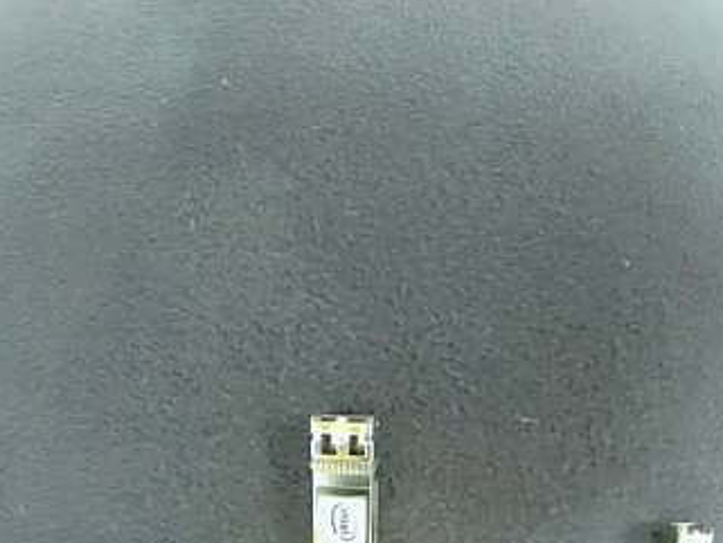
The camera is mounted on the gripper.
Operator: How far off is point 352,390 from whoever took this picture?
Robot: Estimated at 11.1 centimetres.
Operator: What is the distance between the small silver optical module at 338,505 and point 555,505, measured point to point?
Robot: Around 5.5 centimetres.
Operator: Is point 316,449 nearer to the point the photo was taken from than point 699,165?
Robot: Yep.
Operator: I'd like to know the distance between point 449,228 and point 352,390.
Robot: About 4.9 centimetres apart.
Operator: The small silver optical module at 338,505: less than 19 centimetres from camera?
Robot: Yep.
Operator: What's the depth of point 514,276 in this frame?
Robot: The camera is 11.9 centimetres from point 514,276.
